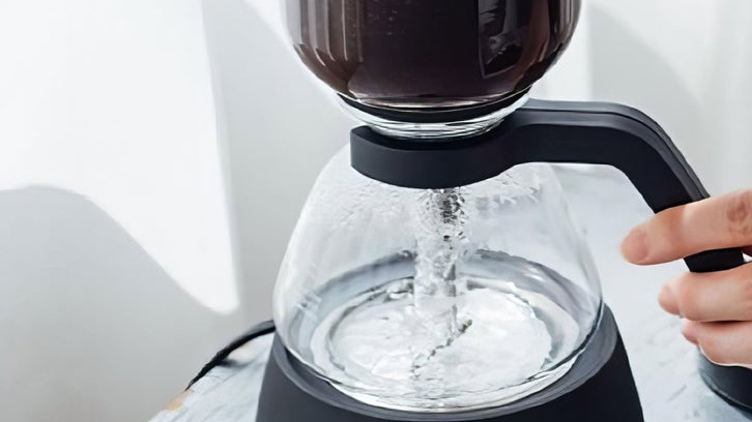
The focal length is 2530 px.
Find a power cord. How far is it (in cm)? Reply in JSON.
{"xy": [230, 350], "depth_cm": 116.1}
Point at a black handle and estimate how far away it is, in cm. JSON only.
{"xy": [549, 145], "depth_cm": 95.2}
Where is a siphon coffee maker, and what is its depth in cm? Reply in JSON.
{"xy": [460, 188], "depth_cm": 98.0}
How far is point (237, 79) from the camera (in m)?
1.334
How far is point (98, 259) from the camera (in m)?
1.258
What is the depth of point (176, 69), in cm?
121.9
